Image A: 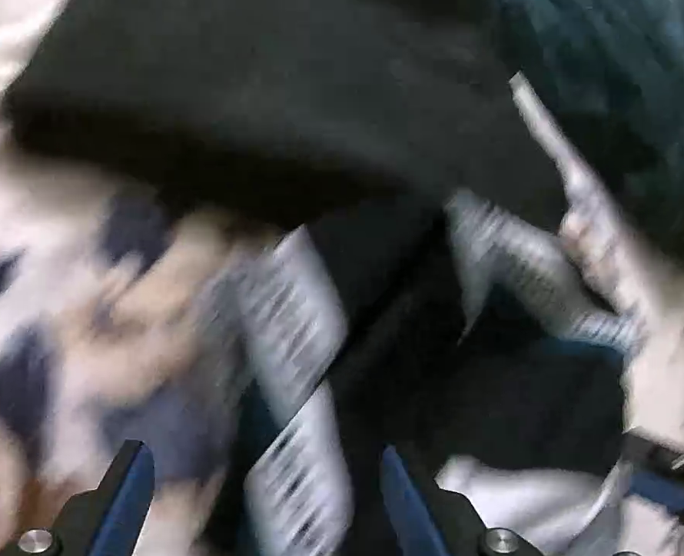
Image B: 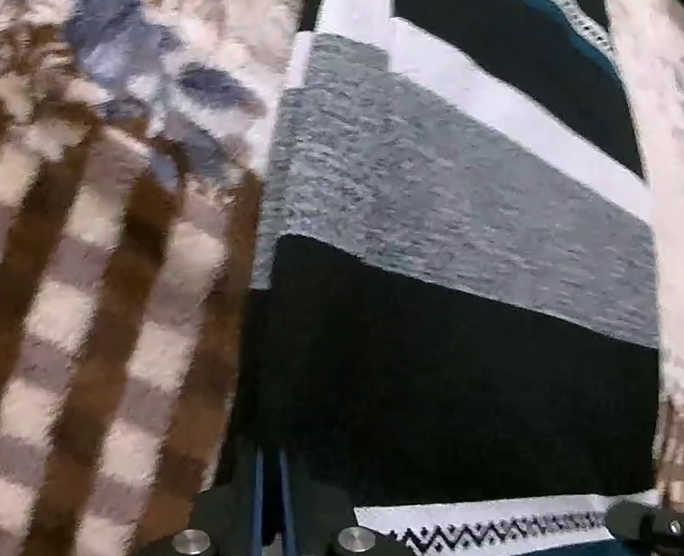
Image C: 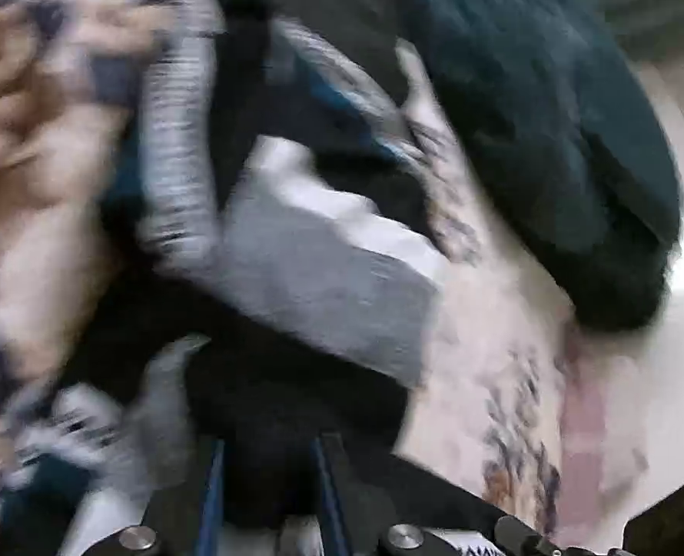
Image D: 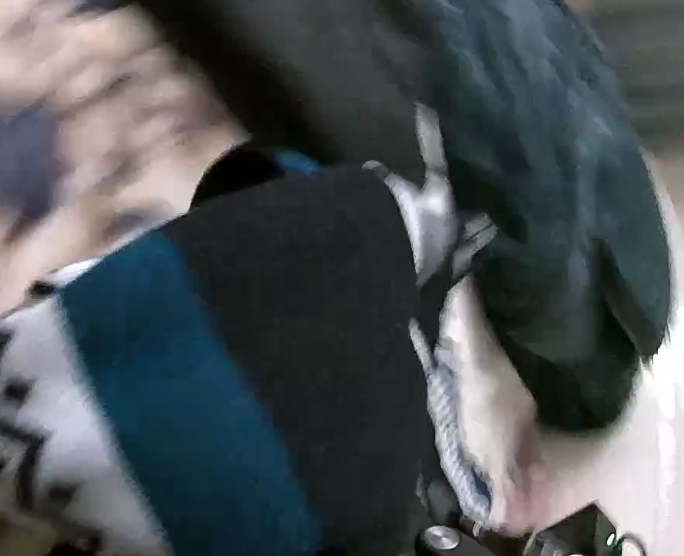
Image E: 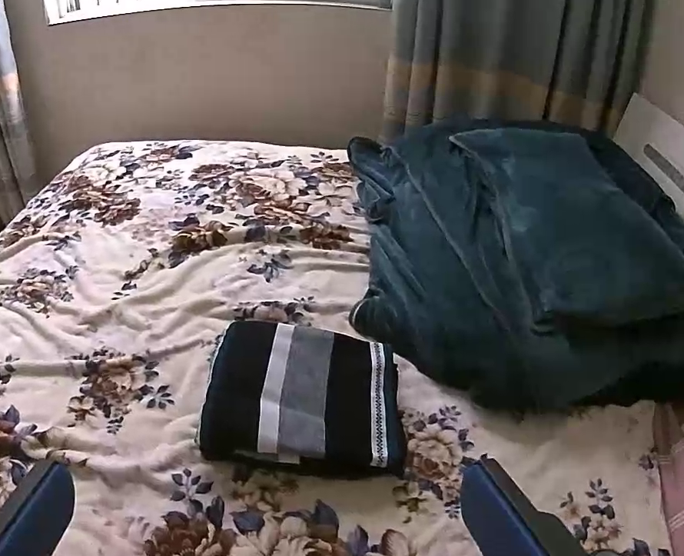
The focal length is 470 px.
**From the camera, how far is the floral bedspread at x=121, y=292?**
About 925 millimeters.

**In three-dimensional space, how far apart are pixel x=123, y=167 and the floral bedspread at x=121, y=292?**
About 659 millimeters.

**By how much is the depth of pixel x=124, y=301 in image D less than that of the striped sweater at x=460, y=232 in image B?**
123 millimeters.

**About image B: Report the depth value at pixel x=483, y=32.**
About 221 millimeters.

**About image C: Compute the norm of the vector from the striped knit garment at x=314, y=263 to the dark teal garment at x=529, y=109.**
About 422 millimeters.

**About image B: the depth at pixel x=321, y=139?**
About 155 millimeters.

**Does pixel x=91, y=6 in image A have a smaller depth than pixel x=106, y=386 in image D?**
No.

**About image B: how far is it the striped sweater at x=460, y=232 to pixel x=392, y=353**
About 59 millimeters.

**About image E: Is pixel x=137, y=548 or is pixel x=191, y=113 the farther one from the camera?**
Pixel x=191, y=113.

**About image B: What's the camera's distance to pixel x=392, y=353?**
About 157 millimeters.

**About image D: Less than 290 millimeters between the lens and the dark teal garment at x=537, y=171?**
No.

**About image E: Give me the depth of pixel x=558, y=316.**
About 786 millimeters.

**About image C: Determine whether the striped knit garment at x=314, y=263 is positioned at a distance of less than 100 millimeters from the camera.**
No.

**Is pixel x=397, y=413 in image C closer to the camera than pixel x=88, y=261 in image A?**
No.

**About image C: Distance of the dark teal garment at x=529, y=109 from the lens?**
About 514 millimeters.

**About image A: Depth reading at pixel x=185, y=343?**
About 160 millimeters.

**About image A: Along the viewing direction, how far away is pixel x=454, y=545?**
About 75 millimeters.

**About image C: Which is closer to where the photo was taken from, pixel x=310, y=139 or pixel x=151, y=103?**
Pixel x=151, y=103.

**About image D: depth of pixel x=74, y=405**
About 54 millimeters.

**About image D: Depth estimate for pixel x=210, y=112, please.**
About 197 millimeters.

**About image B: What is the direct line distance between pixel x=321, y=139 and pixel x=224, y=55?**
About 65 millimeters.

